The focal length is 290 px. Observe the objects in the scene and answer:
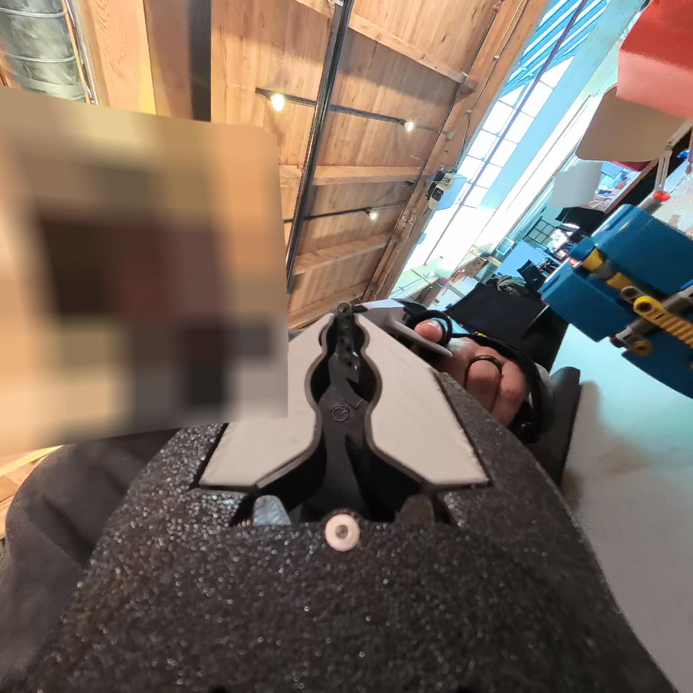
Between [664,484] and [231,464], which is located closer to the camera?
[231,464]

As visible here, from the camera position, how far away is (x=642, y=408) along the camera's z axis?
0.228 meters

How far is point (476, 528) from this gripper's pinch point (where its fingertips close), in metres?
0.112

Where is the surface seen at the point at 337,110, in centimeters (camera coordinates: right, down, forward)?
(-9.9, -254.7, 313.5)

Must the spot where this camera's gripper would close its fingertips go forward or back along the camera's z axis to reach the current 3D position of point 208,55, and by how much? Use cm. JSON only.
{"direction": "forward", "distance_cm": 113.2}

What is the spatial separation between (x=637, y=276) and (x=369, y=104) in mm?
4259

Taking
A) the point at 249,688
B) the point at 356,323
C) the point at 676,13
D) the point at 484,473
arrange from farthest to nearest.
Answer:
the point at 676,13 → the point at 356,323 → the point at 484,473 → the point at 249,688

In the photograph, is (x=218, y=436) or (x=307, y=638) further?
(x=218, y=436)

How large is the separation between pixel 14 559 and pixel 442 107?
5.723m

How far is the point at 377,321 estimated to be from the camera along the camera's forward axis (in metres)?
0.181

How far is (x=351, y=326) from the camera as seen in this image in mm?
152

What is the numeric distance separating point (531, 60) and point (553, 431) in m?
6.979

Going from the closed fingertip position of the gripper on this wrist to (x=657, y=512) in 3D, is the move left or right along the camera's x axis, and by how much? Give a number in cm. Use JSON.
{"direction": "right", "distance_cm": 16.5}

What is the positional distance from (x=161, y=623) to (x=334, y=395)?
37.2 centimetres

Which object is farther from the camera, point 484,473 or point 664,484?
point 664,484

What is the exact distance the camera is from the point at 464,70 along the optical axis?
4.064 metres

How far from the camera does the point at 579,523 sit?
0.190 m

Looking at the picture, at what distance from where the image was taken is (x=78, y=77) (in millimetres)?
1204

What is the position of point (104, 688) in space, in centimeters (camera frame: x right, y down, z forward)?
(-3.0, 4.3, 3.6)

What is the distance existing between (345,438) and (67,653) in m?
0.342

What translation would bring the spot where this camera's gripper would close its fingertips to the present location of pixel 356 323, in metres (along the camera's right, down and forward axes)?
(0.005, 0.006, -0.029)

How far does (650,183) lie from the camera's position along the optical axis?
2.077m

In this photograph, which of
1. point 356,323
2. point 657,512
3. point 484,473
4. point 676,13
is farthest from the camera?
point 676,13

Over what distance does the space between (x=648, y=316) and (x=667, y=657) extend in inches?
5.68

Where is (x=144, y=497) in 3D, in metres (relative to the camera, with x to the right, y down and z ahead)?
(-0.042, 0.032, 0.061)

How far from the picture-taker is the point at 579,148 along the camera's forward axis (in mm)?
984

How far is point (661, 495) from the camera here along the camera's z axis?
15.9 centimetres
